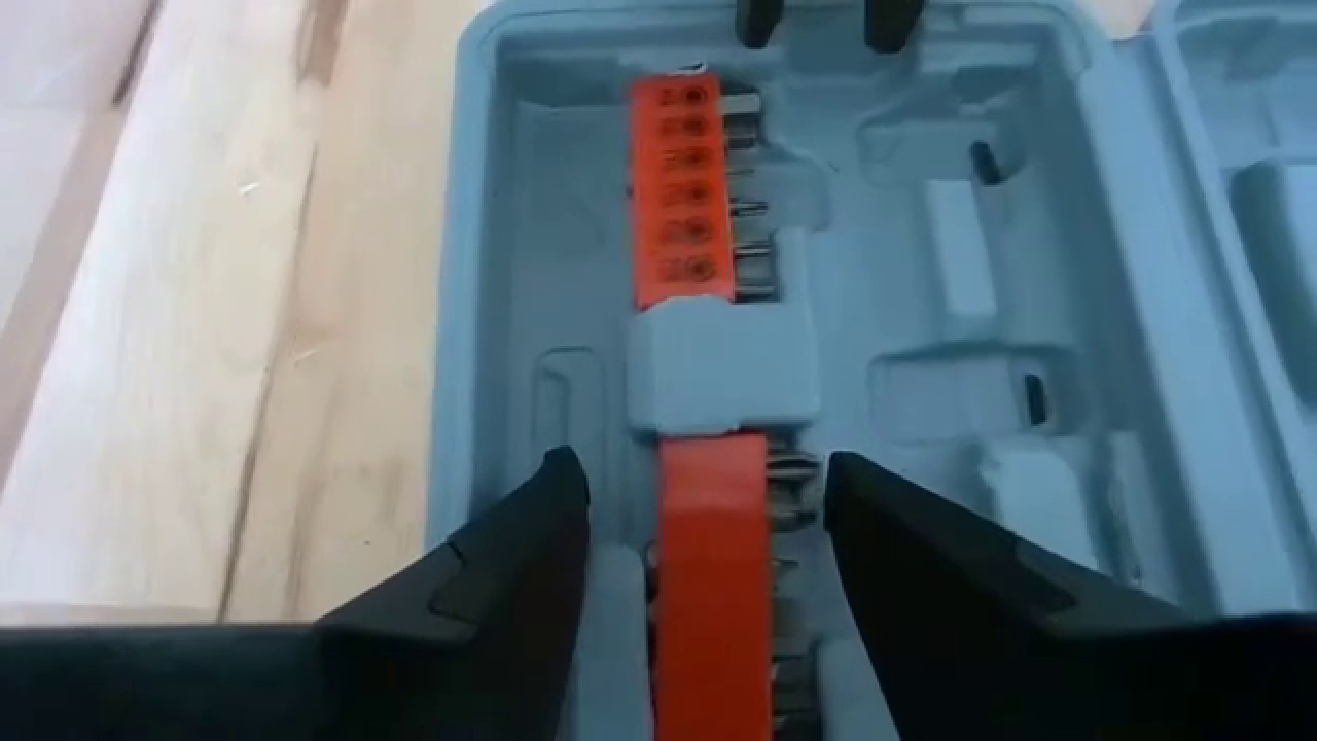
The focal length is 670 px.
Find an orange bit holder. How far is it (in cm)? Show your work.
Location: (692, 167)
Edge pixels: (630, 191), (726, 186)
Apparent size = √((726 − 630)² + (191 − 186)²) = 96 px
Real size ≈ 1.7 cm
Depth = focal length × real size ÷ apparent size = 670 × 1.7 ÷ 96 = 11.9 cm
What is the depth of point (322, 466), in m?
0.124
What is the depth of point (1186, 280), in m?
0.110
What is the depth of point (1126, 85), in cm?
12.0
